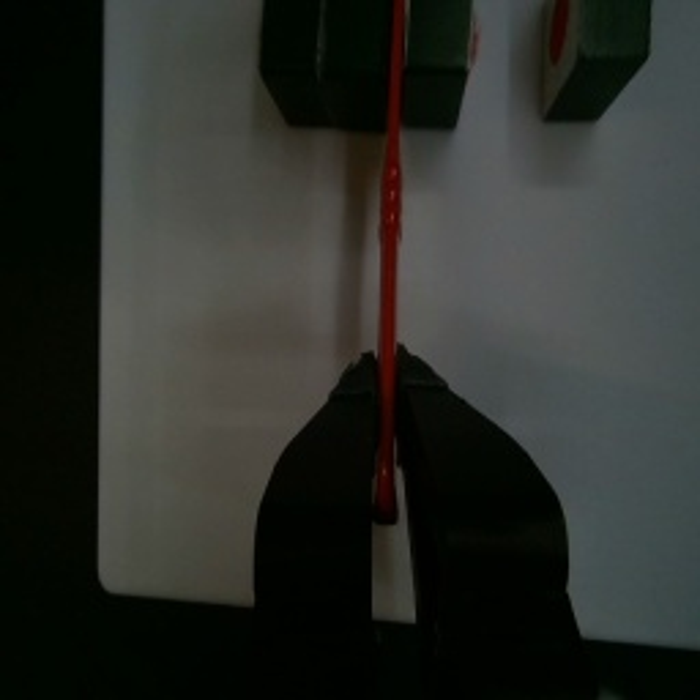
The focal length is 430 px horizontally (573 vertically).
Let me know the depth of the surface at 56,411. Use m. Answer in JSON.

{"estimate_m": 0.212}

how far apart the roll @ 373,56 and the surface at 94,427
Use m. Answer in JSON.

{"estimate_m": 0.180}

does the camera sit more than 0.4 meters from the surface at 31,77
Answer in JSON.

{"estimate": false}

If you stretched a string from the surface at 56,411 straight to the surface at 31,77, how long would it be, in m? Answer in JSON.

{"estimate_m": 0.130}

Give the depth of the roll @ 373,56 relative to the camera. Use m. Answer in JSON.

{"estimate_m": 0.145}

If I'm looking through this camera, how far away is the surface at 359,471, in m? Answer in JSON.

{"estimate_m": 0.084}

